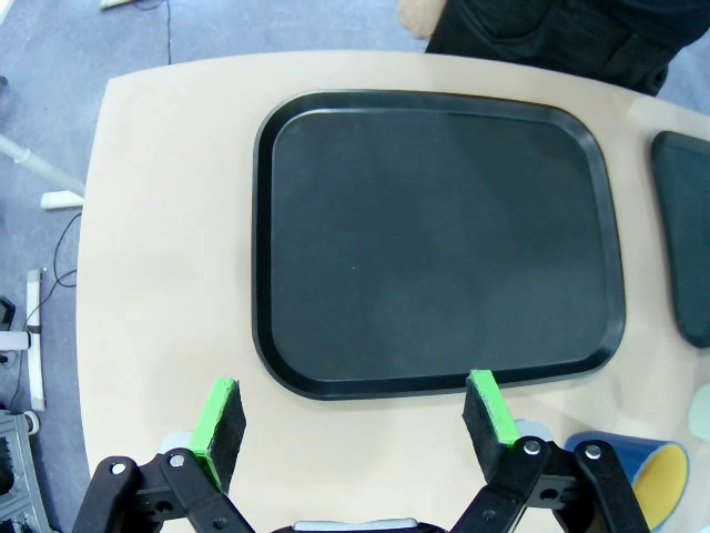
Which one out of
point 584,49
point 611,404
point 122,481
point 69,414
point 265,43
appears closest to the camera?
point 122,481

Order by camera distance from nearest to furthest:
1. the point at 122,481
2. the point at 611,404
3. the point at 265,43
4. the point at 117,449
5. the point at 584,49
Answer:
the point at 122,481 < the point at 117,449 < the point at 611,404 < the point at 584,49 < the point at 265,43

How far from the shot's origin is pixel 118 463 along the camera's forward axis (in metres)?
0.087

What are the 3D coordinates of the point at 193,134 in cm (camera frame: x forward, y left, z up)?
(34.2, 15.1, 13.0)

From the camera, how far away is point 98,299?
1.038ft

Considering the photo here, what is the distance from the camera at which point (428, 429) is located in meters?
0.321

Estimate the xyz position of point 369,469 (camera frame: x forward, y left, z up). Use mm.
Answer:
(313, -14, -165)

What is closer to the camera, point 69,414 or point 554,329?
point 554,329

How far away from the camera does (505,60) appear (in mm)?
428

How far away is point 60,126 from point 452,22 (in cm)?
157.2

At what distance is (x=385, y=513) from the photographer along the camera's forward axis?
308 millimetres

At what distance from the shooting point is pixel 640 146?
376mm

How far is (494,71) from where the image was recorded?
1.225ft

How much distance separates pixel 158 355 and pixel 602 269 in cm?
42.4

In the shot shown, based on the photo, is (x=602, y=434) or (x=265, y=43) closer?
(x=602, y=434)

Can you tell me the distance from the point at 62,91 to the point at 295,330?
174.1 centimetres

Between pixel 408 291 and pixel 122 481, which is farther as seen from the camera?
pixel 408 291

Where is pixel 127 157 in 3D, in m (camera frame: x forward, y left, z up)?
(0.335, 0.220, 0.113)

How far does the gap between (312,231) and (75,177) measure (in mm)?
1391

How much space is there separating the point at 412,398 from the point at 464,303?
91 millimetres

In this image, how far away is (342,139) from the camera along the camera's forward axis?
346 millimetres

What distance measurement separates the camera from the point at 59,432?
1098mm

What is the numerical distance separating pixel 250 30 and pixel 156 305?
1.430 meters
